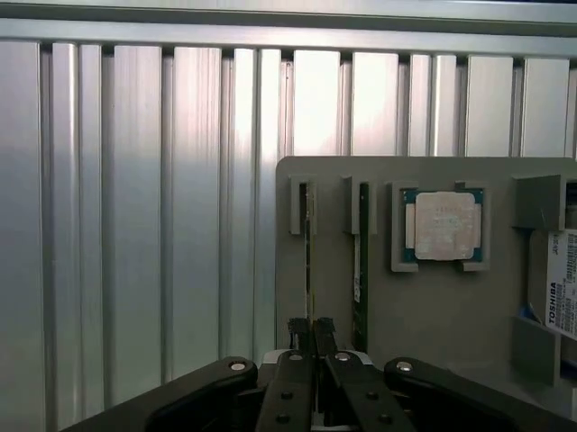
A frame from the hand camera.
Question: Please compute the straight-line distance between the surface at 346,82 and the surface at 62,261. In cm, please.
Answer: 22.9

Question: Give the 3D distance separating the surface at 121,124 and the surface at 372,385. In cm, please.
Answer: 22.6

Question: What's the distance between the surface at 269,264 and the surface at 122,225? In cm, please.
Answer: 10.3

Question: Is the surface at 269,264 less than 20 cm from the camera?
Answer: no

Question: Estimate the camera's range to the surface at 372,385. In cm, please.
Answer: 8.9

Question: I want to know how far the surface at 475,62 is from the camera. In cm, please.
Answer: 24.1

